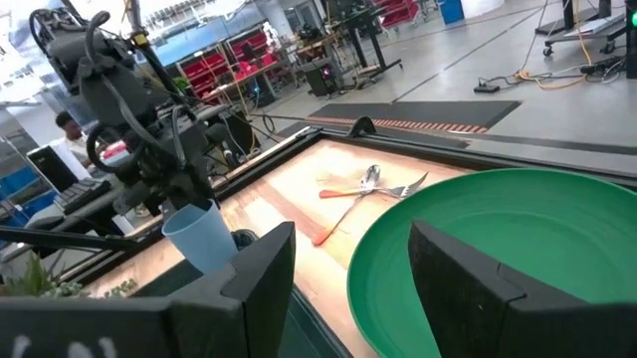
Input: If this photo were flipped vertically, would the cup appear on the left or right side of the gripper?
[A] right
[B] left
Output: B
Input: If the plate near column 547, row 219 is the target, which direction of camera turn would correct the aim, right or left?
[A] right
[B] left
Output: A
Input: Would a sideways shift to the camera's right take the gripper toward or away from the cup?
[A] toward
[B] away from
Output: B
